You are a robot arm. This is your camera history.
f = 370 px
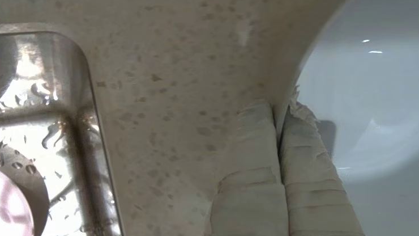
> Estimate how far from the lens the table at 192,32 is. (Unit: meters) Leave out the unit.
0.171
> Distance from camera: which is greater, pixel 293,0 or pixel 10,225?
pixel 10,225
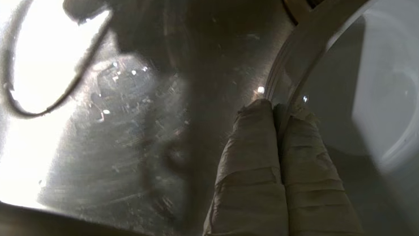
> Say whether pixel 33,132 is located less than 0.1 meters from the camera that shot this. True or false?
False
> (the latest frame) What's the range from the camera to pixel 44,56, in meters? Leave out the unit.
0.247
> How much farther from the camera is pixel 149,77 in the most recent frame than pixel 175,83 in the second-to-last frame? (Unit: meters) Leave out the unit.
0.108
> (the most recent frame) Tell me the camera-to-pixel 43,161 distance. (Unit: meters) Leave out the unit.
0.272
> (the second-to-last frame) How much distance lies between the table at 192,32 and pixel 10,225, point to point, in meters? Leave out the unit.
0.237
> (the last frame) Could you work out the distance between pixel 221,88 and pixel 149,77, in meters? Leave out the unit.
0.056
